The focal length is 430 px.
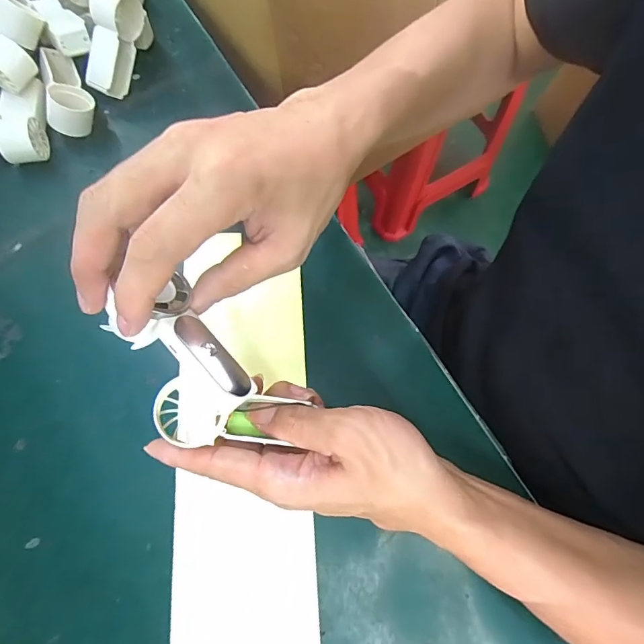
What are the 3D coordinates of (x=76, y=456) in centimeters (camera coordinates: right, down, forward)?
(-20.4, 11.1, 35.5)

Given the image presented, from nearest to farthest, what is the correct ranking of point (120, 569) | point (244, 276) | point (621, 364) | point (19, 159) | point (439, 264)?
point (244, 276) < point (621, 364) < point (120, 569) < point (19, 159) < point (439, 264)

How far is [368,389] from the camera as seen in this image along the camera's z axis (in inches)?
14.61

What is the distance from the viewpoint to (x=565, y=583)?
0.799 feet

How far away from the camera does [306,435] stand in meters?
0.23

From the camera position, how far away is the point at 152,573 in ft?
1.08

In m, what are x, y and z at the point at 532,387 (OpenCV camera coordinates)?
(0.178, 0.056, 0.364)

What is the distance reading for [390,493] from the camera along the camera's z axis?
0.734 feet

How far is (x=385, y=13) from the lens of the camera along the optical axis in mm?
417

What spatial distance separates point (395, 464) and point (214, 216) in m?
0.15

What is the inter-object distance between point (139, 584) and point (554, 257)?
1.318 feet

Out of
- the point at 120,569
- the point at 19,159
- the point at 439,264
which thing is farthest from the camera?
the point at 439,264

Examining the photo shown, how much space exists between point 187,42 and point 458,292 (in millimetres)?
417

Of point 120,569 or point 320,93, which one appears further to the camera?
point 120,569

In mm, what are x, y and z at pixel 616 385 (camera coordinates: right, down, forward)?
(208, 45, 303)

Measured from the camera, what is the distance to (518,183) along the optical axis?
130.2 centimetres

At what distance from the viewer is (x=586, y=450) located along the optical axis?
1.082 feet

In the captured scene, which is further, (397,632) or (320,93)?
(397,632)

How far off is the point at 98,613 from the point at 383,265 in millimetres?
462

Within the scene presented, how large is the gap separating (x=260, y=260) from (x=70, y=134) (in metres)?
0.34

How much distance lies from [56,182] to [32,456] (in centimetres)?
26.6

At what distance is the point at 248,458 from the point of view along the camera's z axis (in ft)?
0.78

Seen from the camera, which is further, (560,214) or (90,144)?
(90,144)
